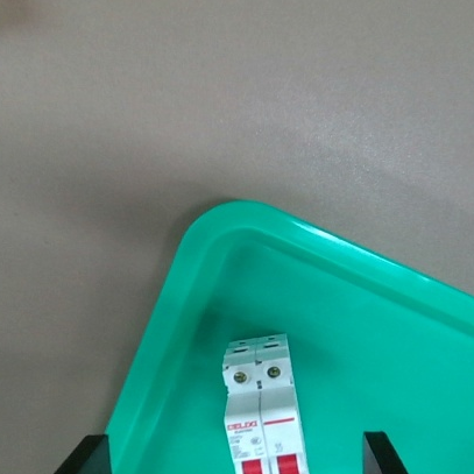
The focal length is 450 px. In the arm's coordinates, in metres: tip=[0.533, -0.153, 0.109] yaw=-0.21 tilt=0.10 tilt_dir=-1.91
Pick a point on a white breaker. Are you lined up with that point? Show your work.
White breaker: at (261, 416)
Spot straight below the gripper: (246, 359)
Gap right in the image: about 0.008 m
Gap up in the image: about -0.019 m
Image right, in the arm's axes = (cos(yaw), sin(yaw)) = (cos(-0.21), sin(-0.21)) = (0.978, -0.208)
Image up, in the arm's axes = (-sin(yaw), cos(yaw)) = (0.208, 0.978)
Move = gap right * image right + gap up * image up = 0.008 * (0.978, -0.208) + (-0.019) * (0.208, 0.978) = (0.004, -0.020) m
Target = tip + move = (0.533, -0.153) + (0.004, -0.020) = (0.537, -0.173) m
Distance to move = sqrt(0.004^2 + (-0.020)^2) = 0.02040 m
Lined up (within 0.02 m)? 0.02040 >= 0.02, so no
